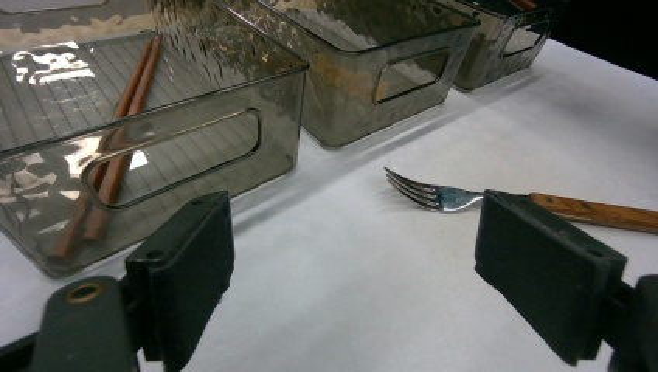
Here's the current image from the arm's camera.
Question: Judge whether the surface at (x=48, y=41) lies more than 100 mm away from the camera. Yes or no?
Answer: Yes.

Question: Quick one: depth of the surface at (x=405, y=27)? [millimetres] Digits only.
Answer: 329

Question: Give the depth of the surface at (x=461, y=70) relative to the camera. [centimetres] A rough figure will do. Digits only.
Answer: 34

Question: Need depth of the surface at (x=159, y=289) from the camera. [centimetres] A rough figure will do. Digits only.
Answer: 6

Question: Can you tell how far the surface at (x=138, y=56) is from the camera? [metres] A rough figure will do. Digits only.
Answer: 0.31

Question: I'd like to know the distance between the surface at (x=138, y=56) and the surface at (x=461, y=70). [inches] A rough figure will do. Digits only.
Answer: 12

